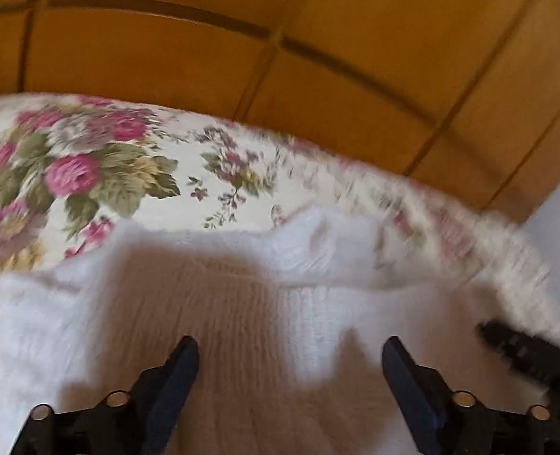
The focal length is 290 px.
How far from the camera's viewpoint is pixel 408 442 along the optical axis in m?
0.151

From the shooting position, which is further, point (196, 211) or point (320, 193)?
point (320, 193)

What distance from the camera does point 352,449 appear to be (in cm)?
13.8

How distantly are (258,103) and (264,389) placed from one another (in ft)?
1.399

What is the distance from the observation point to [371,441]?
0.146 metres

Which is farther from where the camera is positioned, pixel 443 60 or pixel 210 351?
pixel 443 60

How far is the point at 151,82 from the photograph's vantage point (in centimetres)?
38.4

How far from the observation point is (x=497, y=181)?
2.328 feet

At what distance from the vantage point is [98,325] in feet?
0.465

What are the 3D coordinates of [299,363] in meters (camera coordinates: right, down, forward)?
(0.013, 0.088, 0.176)

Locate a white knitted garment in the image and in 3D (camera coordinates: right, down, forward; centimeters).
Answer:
[291, 310], at (0.9, 6.0, 20.7)

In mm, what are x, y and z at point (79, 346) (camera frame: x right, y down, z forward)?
(-115, 62, 127)

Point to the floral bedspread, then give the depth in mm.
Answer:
(68, 177), 206 mm

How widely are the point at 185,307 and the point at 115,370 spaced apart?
61 mm

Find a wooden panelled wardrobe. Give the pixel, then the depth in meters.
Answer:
(291, 44), 0.393 meters

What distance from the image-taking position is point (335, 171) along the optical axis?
0.452 m

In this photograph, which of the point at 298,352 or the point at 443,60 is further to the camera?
the point at 443,60

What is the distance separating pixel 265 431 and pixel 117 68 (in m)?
0.484

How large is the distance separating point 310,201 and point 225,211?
0.375 ft

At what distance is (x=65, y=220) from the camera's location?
18.1 cm
